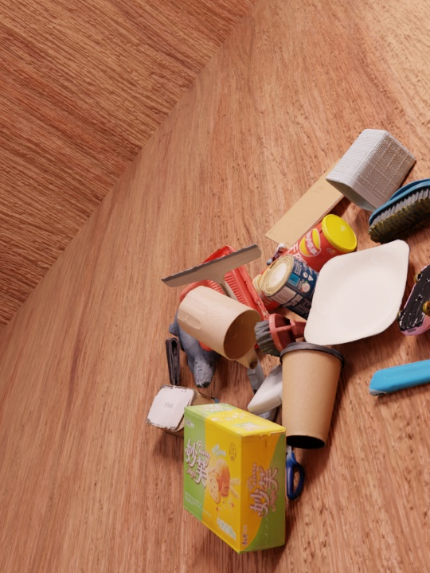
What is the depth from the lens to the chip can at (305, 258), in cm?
124.7
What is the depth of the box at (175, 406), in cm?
134.6
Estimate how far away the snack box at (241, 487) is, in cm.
101.7
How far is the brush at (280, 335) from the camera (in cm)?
110.1
